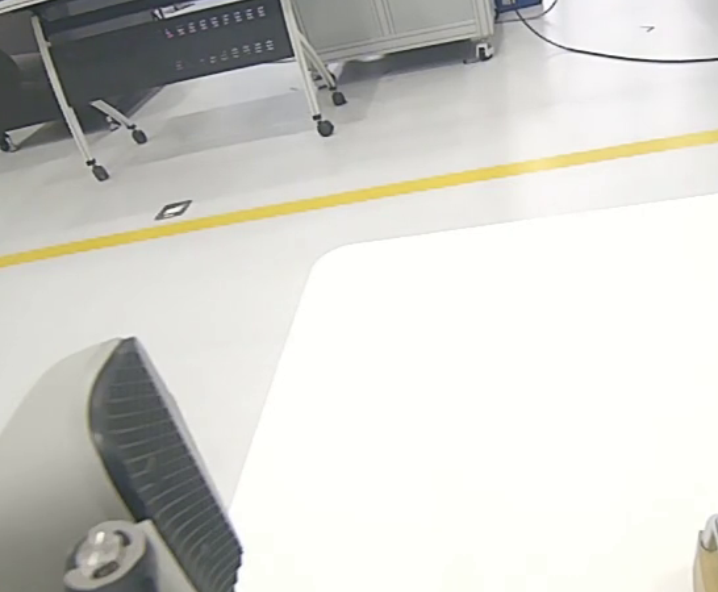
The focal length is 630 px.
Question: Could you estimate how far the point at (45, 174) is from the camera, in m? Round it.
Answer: ~3.3 m

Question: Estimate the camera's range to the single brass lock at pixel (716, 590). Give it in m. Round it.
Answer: ~0.2 m

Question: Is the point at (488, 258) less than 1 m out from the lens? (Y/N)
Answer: Y

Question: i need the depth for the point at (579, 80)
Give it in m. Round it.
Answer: ~2.6 m

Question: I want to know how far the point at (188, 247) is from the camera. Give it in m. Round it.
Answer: ~2.3 m

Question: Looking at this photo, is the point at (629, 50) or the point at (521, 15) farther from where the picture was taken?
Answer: the point at (521, 15)

